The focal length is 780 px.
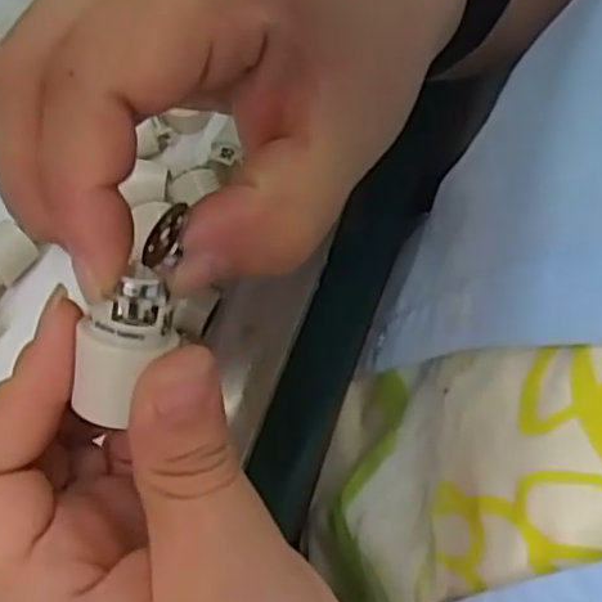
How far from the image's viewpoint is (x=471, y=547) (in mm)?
185

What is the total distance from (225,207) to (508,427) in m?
0.085

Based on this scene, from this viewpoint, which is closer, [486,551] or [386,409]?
[486,551]

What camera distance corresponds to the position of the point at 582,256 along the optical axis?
18.4 cm

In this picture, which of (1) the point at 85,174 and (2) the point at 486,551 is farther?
(2) the point at 486,551

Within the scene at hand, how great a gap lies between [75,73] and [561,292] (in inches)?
4.69

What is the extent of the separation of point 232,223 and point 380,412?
6.30 inches

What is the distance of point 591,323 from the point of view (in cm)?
17.7

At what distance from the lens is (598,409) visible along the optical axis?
16.9 centimetres

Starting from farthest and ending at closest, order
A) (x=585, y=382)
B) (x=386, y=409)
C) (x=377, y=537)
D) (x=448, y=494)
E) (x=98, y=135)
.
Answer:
1. (x=386, y=409)
2. (x=377, y=537)
3. (x=448, y=494)
4. (x=585, y=382)
5. (x=98, y=135)

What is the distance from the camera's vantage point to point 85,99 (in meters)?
0.135

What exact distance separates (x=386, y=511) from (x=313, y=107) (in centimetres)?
13.1

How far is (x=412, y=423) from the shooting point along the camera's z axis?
0.855 feet

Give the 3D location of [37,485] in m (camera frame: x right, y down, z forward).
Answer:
(-0.053, 0.037, 0.155)

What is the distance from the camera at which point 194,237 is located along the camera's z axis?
15.1 cm

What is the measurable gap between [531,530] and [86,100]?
0.122 m

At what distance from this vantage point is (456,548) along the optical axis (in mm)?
191

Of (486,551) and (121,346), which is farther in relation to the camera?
(486,551)

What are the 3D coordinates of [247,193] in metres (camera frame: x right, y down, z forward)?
(-0.011, -0.022, 0.154)

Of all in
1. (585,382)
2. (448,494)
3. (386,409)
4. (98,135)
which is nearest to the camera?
(98,135)

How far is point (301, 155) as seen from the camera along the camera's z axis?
0.523ft

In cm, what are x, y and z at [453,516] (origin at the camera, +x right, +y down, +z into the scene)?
(3.6, 5.2, 19.6)
